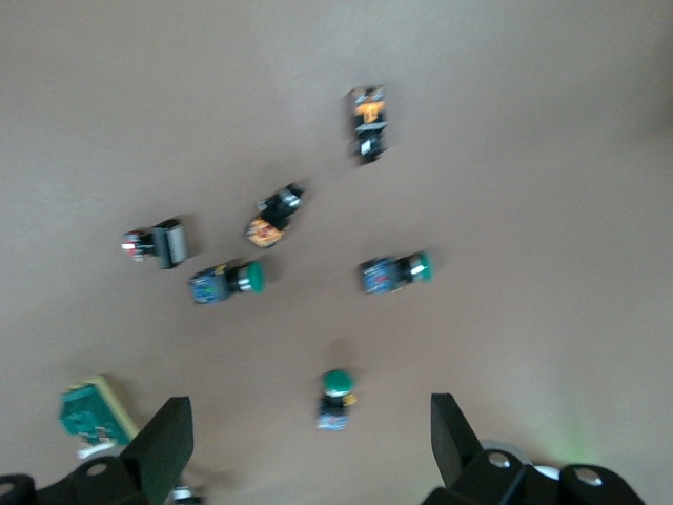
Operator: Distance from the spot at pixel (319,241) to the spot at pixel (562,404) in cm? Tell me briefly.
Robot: About 43.7 cm, straight-line.
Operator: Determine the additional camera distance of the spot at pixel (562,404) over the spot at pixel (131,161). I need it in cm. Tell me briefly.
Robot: It's 15.1 cm deeper.
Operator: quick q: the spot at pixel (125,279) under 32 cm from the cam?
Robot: No.
